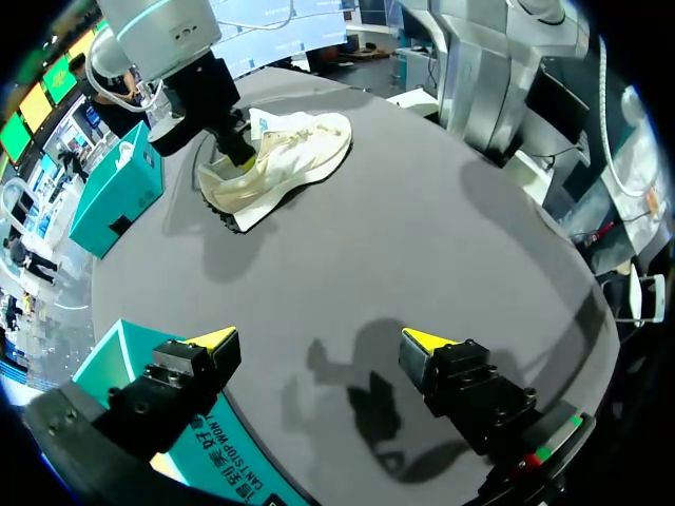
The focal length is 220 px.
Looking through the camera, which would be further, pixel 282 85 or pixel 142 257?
pixel 282 85

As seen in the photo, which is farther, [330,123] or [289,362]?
[330,123]

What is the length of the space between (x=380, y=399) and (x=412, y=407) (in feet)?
0.138

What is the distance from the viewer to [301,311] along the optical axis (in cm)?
27.2

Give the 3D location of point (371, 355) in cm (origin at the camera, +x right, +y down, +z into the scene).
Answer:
(5.0, 12.2, 23.6)

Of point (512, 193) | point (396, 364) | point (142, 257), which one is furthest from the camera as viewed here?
point (142, 257)

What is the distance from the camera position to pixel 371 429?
0.193 m

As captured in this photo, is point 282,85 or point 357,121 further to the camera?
point 282,85

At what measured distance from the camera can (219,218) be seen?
0.363 m

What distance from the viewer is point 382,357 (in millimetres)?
232

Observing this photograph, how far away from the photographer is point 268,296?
0.939 feet

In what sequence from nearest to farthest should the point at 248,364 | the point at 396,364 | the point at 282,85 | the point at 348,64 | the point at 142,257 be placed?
the point at 396,364
the point at 248,364
the point at 142,257
the point at 282,85
the point at 348,64

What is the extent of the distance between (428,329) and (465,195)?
0.228 m

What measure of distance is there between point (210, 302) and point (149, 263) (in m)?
0.206

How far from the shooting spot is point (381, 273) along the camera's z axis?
10.98 inches

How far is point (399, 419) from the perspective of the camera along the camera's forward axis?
0.636ft

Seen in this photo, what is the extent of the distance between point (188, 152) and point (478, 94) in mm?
892

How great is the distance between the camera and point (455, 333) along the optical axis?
0.228 meters

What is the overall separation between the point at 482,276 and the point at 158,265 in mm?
549

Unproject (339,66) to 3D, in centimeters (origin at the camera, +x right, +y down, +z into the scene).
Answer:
(15.8, -280.8, 254.2)

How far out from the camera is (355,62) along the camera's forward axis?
2.616 meters

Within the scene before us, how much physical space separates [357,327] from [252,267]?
0.168m

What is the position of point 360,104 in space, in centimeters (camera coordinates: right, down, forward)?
(7.9, -36.9, 47.2)
